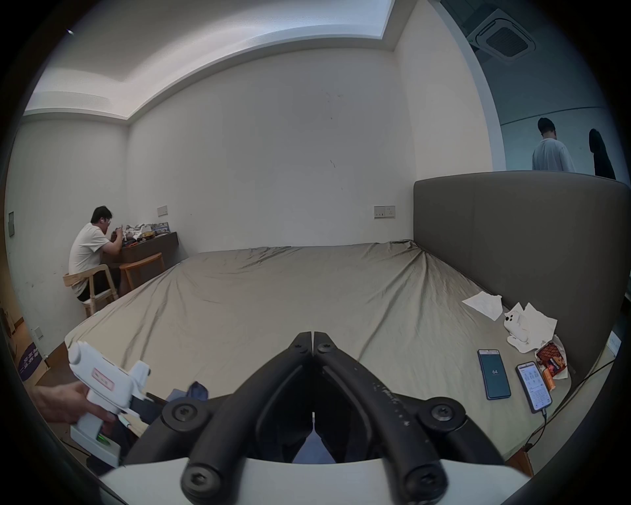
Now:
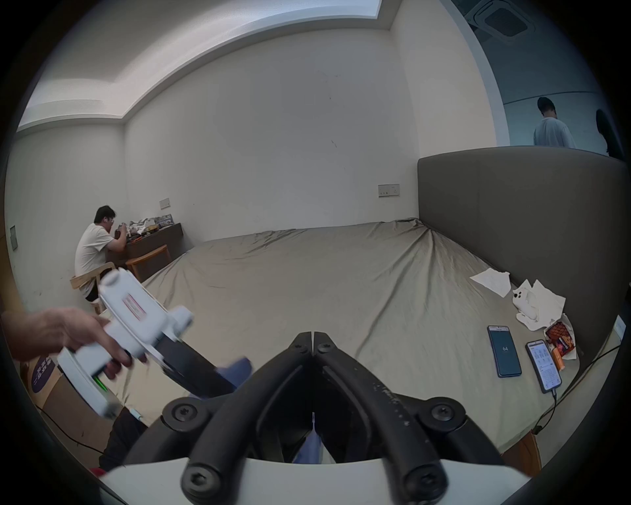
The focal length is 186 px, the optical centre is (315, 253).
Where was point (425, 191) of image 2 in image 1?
[420, 213]
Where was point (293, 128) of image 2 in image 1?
[294, 145]
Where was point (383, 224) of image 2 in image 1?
[377, 245]
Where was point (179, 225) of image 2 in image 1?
[175, 234]
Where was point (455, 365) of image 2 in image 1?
[444, 388]
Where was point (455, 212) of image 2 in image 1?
[449, 235]
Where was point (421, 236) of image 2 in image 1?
[415, 259]
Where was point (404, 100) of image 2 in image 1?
[403, 122]
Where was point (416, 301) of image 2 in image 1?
[408, 325]
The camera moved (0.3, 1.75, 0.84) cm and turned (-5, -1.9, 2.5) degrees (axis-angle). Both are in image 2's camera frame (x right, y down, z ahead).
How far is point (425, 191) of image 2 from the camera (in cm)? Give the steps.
Same point in image 1: (420, 213)
Lens distortion: too large to triangulate
Depth: about 116.3 cm
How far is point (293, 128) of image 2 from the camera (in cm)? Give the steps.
Same point in image 1: (294, 145)
Lens distortion: too large to triangulate
Depth: about 122.6 cm
